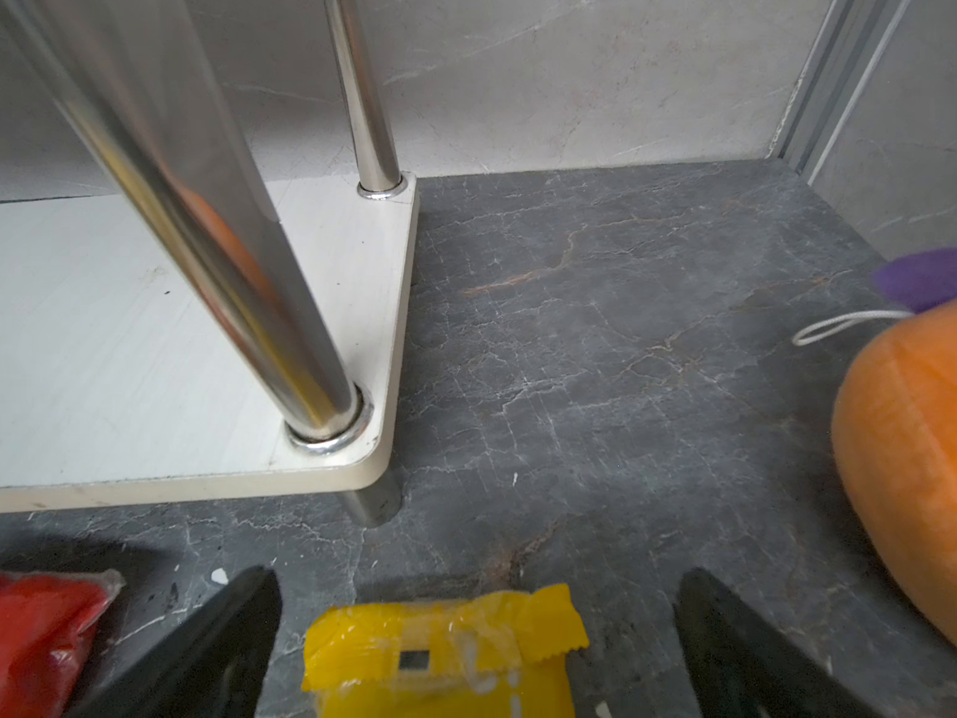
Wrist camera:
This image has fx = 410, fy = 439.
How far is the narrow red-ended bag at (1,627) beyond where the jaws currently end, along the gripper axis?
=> 25 mm.
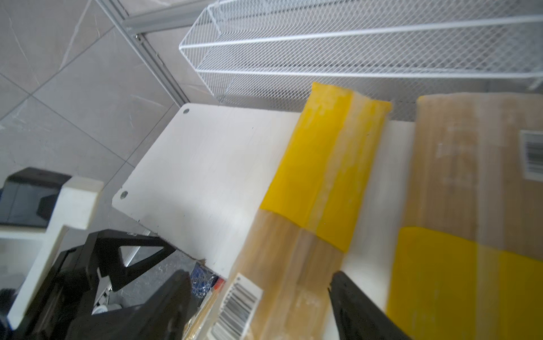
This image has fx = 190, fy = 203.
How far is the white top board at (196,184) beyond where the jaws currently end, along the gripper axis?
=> 147 mm.
